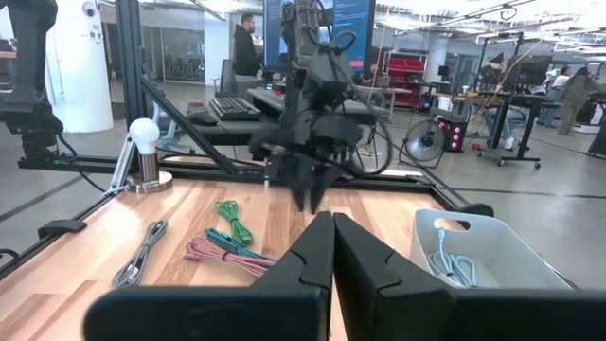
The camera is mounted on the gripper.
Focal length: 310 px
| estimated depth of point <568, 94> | 4928 mm |
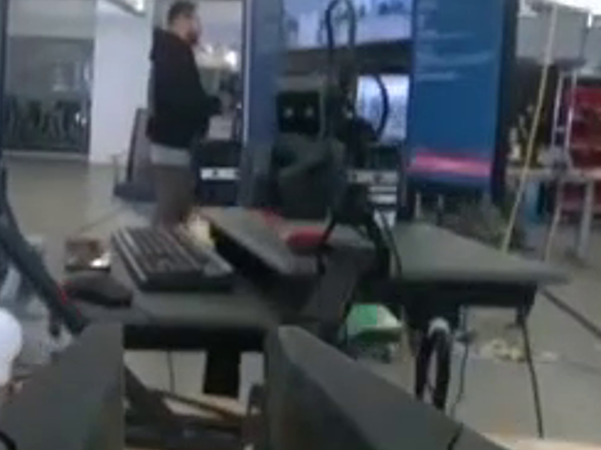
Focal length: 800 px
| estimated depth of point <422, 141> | 1244 mm |
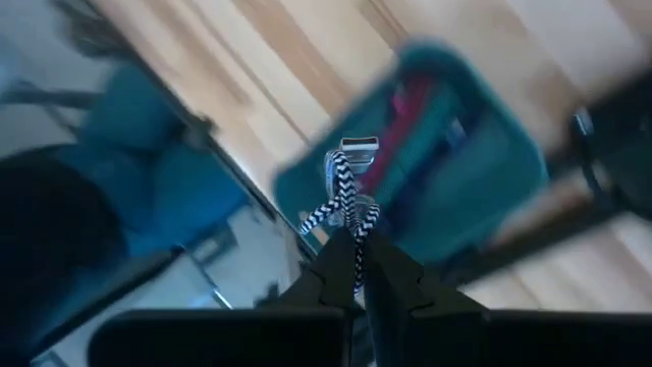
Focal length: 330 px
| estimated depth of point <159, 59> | 420 mm |
